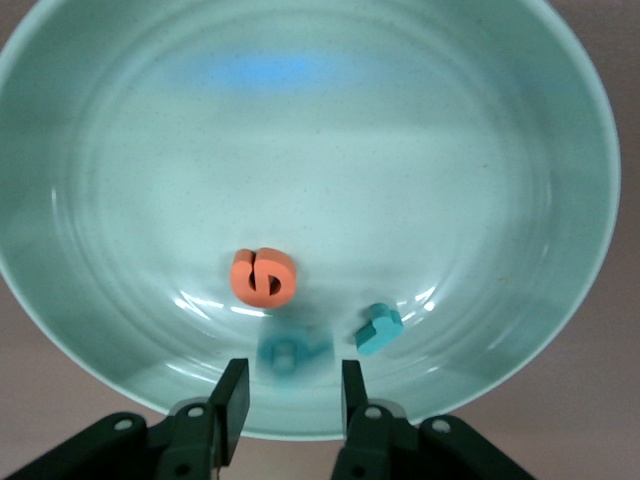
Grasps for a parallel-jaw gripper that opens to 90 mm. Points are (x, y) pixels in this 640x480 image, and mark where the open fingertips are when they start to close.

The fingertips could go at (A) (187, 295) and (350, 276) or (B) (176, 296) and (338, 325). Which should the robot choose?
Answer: A

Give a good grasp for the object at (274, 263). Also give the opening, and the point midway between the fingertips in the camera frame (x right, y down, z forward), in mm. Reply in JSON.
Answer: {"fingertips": [[181, 282], [349, 274]], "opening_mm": 67, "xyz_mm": [-23, 15, 154]}

